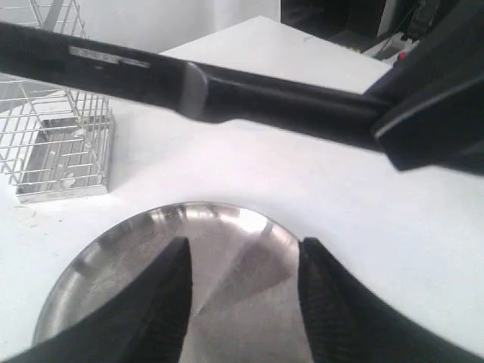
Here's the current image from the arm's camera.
Viewed through the wrist-mounted camera, the knife seen at (x=227, y=94) is displaced vertically from the gripper's boresight by 2.1 inches up.
The lateral offset of the knife seen at (x=227, y=94) from the gripper fingertips is 0.2 inches to the left.
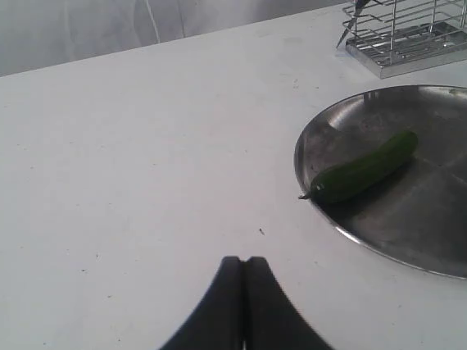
The lateral offset of the round steel plate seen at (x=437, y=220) from the gripper fingertips is 5.9 inches to the right.
